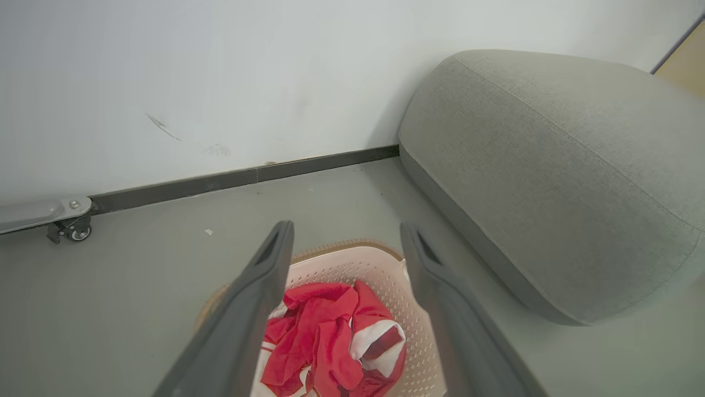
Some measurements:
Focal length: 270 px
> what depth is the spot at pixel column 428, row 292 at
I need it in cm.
8.0
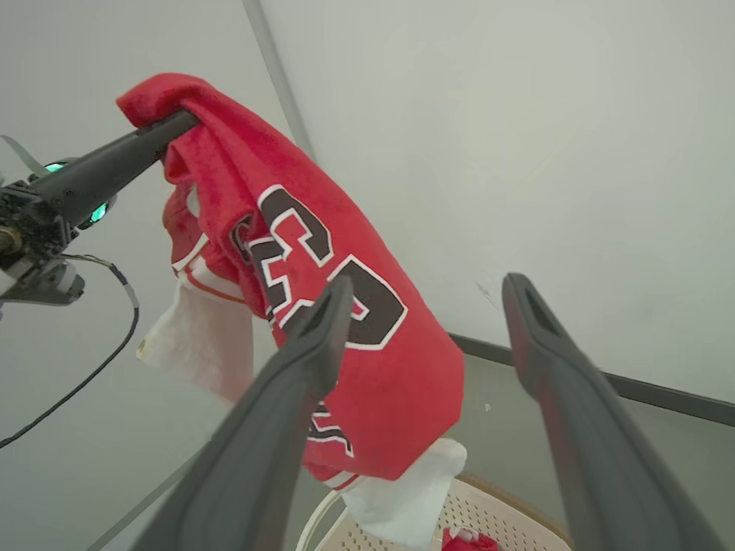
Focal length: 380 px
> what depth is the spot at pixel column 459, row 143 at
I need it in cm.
55.4
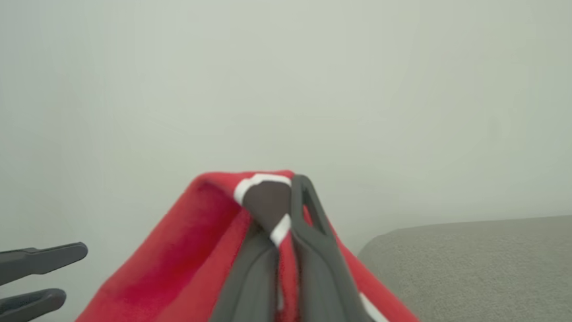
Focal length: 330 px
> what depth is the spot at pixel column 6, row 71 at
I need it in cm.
54.5
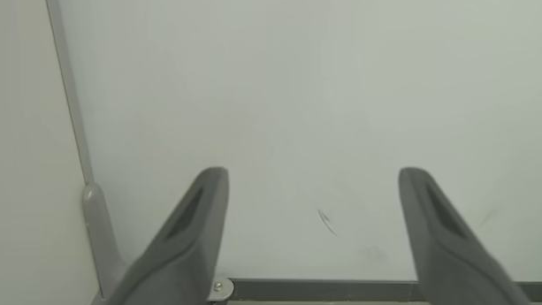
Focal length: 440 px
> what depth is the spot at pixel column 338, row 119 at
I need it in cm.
58.5
